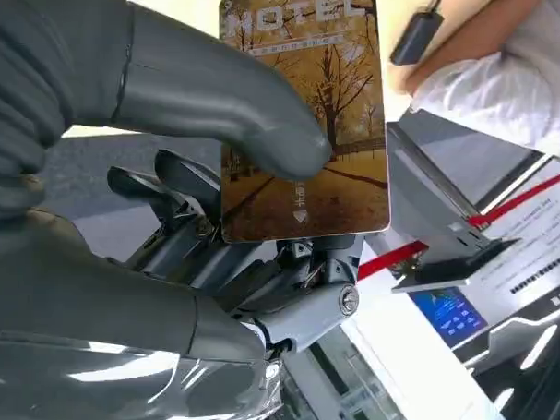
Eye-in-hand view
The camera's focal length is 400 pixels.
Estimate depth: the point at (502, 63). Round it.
53cm
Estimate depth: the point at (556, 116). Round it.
49cm
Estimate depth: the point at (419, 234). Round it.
149cm
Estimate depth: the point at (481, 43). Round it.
54cm
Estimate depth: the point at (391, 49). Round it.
51cm
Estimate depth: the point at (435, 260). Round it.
145cm
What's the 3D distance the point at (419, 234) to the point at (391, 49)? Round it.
110cm
